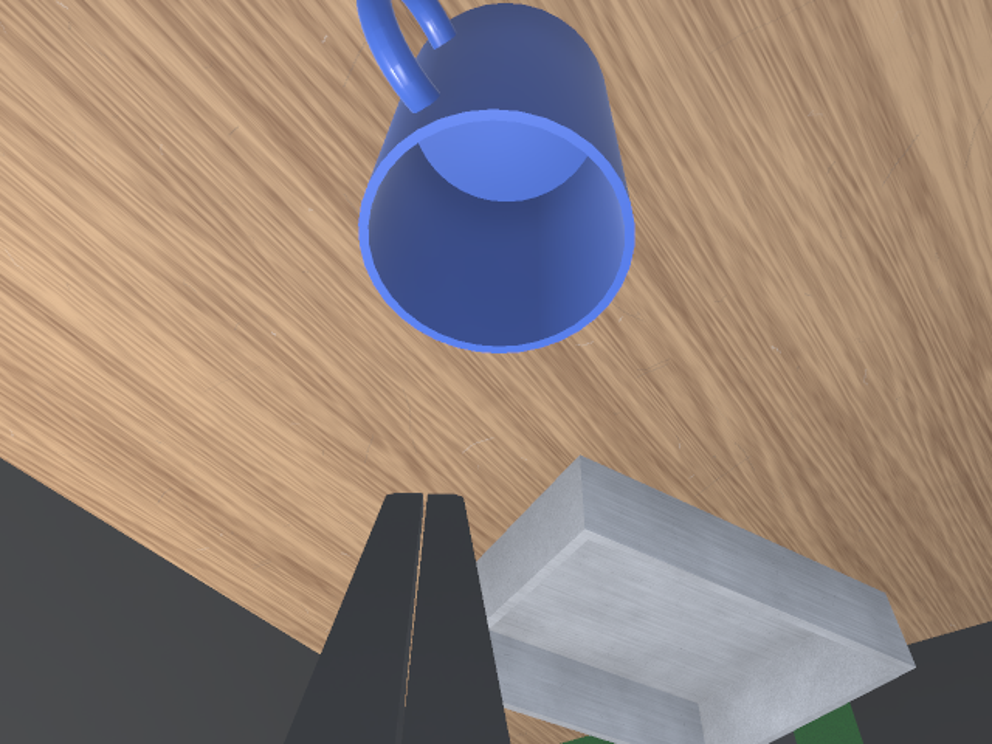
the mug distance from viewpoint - 32.8 cm
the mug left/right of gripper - right
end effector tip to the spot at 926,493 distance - 41.3 cm
